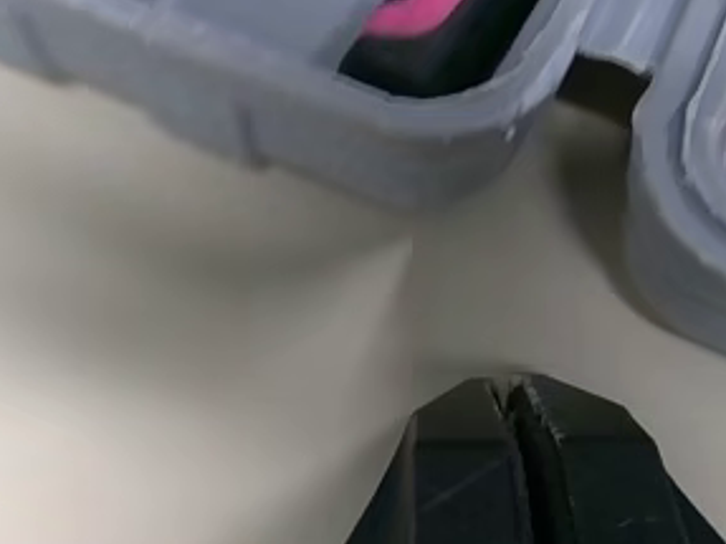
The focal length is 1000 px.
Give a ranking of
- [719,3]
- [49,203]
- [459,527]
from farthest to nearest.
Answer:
[49,203] > [719,3] > [459,527]

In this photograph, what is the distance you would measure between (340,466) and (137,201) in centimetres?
3.8

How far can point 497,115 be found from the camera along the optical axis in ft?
0.288

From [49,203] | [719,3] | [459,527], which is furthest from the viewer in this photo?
[49,203]

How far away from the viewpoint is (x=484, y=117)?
0.088 metres

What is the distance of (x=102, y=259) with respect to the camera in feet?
0.367

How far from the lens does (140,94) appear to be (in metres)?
0.111

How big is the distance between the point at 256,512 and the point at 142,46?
4.9cm

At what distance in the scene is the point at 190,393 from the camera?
10.5cm

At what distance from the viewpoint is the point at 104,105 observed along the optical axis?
0.379 feet

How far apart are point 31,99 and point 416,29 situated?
47mm

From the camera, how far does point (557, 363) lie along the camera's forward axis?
0.330ft

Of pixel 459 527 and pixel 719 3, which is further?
pixel 719 3

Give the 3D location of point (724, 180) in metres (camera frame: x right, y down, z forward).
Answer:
(0.030, -0.008, 0.083)

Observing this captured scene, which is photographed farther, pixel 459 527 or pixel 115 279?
pixel 115 279

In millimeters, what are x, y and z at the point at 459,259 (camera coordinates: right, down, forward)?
(10, -1, 105)

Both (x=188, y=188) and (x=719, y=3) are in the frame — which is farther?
(x=188, y=188)

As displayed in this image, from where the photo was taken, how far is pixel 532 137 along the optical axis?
108 mm

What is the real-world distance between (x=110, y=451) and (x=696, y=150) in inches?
2.51

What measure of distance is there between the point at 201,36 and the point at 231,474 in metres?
0.044

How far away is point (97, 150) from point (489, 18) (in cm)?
4.6

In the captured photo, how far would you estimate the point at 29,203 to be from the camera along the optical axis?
0.369 feet

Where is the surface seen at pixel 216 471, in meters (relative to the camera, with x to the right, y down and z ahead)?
(-0.015, 0.020, 0.101)
